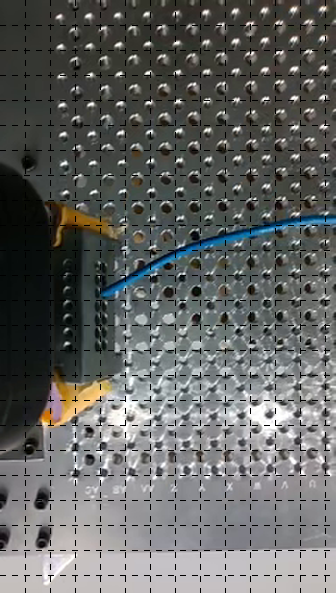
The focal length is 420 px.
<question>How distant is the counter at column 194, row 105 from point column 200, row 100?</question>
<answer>0.5 centimeters.</answer>
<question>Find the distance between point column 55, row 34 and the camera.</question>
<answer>29.2 centimeters.</answer>
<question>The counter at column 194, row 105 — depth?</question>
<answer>29.4 centimeters.</answer>
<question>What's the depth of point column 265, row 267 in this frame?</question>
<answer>30.0 centimeters.</answer>
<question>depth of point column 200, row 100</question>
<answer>29.4 centimeters.</answer>
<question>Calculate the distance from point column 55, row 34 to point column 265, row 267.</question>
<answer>21.8 centimeters.</answer>
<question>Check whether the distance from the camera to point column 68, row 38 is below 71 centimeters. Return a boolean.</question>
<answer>True</answer>
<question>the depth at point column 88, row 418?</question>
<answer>30.5 centimeters.</answer>
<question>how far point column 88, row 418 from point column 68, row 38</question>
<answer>26.7 centimeters.</answer>
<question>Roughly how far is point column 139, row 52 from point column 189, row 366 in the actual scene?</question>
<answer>22.3 centimeters.</answer>
